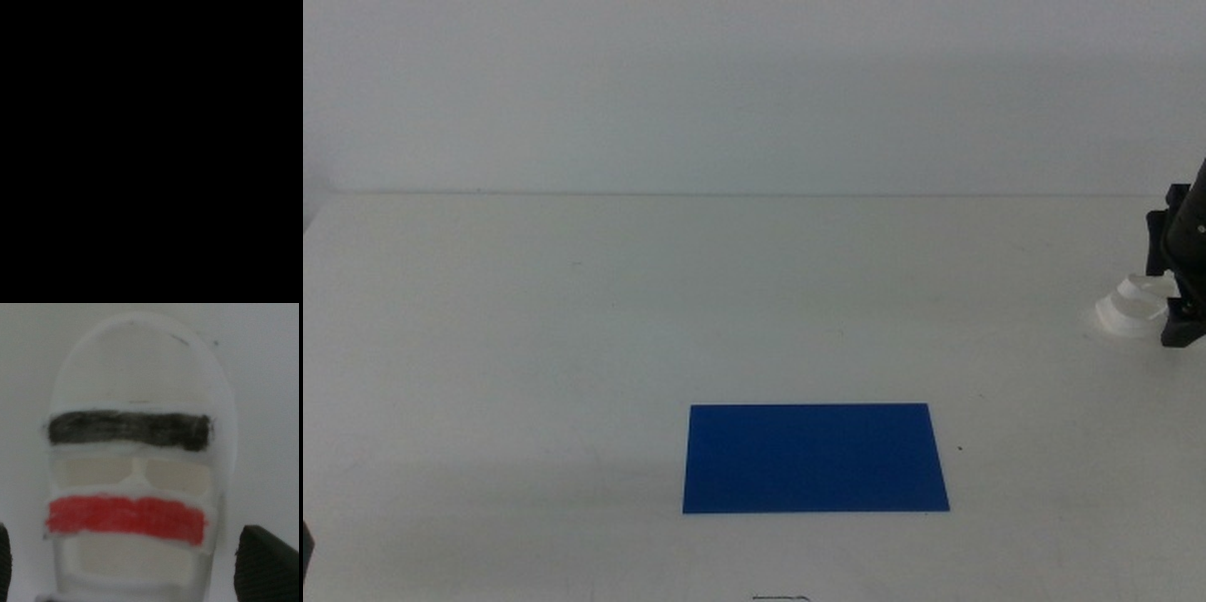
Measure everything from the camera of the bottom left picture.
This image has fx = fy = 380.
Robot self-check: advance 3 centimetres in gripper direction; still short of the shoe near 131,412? No.
